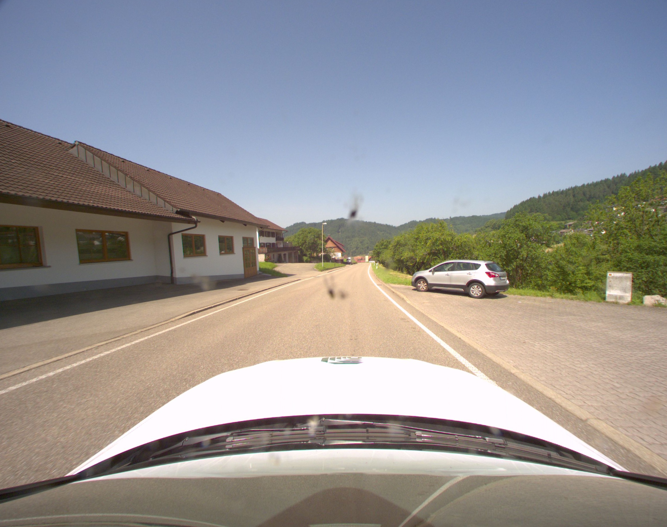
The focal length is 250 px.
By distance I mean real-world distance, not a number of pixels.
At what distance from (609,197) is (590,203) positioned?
8.49ft

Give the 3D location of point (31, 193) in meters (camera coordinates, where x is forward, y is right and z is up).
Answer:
(7.38, -9.08, 1.99)

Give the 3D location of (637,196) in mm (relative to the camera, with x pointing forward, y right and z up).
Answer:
(20326, 24386, 5241)

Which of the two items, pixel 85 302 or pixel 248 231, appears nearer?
pixel 85 302

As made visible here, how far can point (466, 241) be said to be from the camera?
23548mm

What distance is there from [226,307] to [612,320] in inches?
448

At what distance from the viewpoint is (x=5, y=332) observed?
5.61 meters

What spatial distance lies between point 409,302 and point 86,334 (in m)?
9.18

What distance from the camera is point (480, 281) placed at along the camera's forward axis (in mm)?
10398

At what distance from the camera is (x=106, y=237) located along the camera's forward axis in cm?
1220

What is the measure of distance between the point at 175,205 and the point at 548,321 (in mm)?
16750

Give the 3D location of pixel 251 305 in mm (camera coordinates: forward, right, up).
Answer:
(9303, -3225, -1591)

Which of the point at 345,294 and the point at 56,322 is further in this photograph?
the point at 345,294

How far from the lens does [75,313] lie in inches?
294

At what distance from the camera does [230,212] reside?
69.5 feet

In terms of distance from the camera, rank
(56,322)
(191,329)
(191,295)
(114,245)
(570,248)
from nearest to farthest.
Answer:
(191,329) → (56,322) → (191,295) → (114,245) → (570,248)

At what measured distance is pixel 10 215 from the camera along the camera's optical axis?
28.4 feet

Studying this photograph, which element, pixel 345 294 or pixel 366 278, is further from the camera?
pixel 366 278

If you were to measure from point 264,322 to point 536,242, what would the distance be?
1795cm

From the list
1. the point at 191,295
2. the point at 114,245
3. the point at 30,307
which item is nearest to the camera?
the point at 30,307

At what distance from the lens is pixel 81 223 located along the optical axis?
10869mm

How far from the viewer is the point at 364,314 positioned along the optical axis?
7.43 meters

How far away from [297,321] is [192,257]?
12.9 metres
